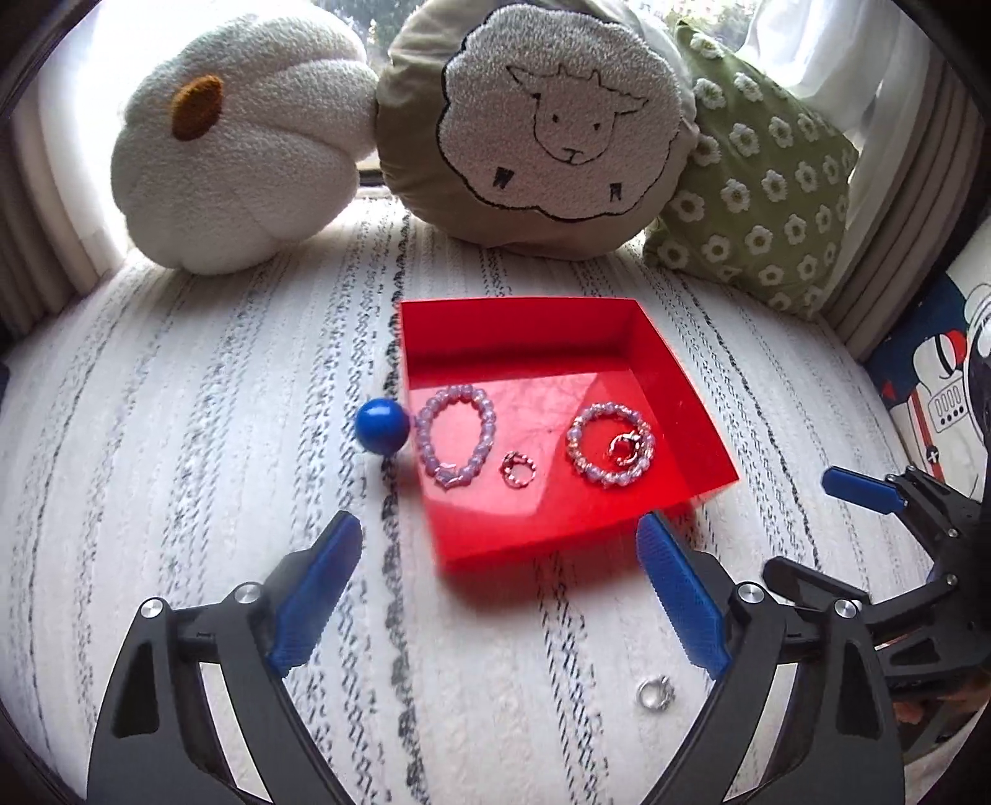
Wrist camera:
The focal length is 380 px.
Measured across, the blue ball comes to 3.3 cm.
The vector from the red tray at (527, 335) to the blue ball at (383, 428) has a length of 14.8 cm.
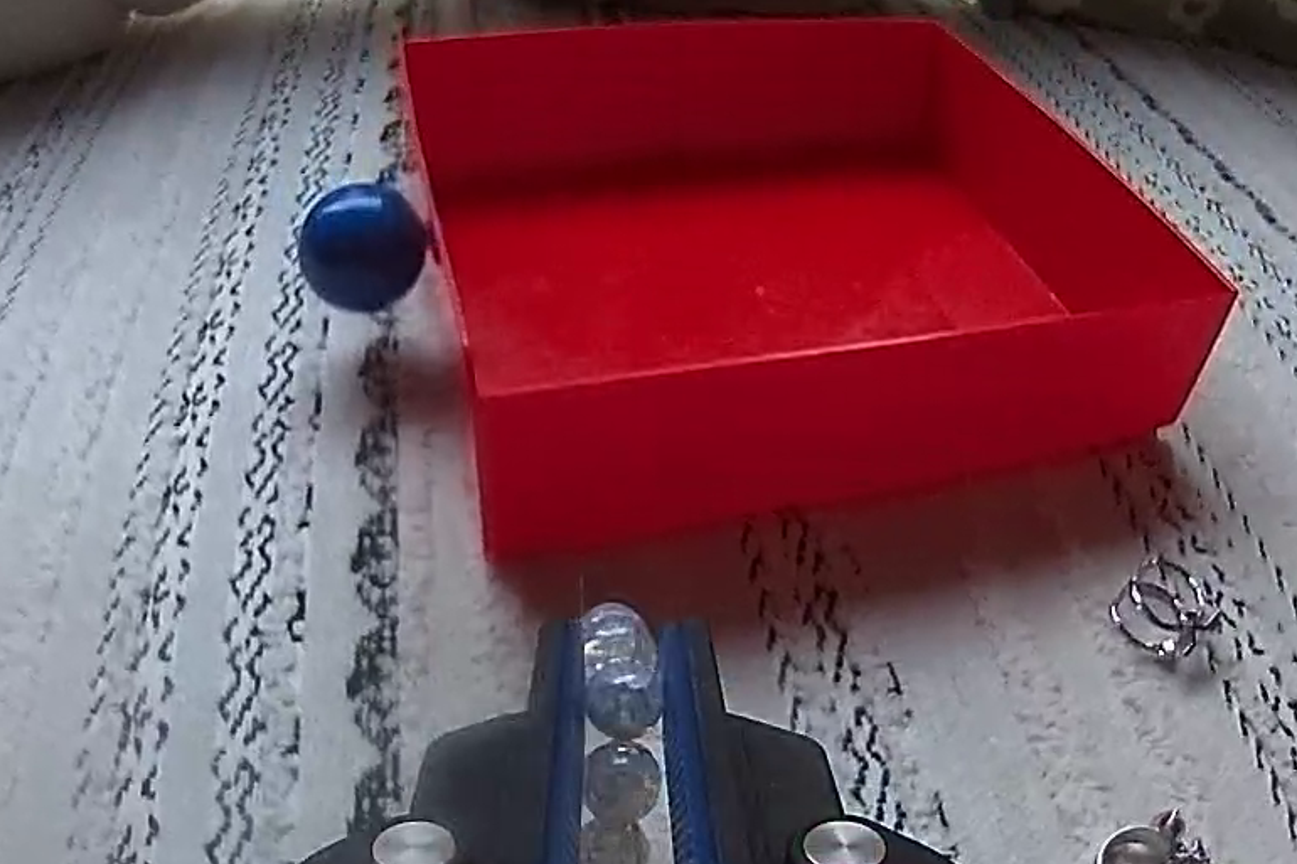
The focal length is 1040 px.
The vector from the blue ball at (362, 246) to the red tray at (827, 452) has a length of 12.4 cm.
